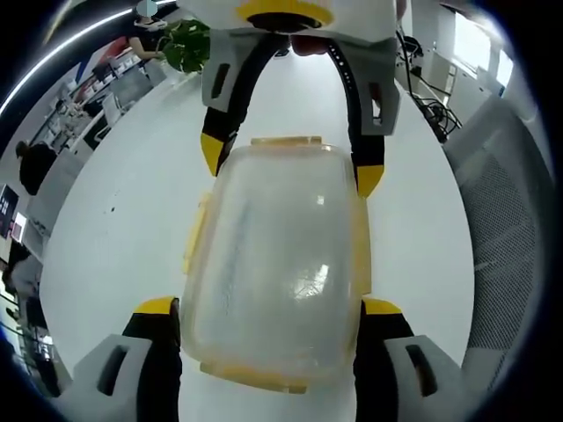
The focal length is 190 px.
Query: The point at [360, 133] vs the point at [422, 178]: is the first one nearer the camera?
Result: yes
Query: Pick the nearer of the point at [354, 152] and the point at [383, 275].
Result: Going with the point at [354, 152].
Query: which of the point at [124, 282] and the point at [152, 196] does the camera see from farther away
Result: I'd go with the point at [152, 196].
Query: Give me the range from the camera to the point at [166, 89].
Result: Somewhere near 626 mm.
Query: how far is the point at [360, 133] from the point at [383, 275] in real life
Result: approx 134 mm
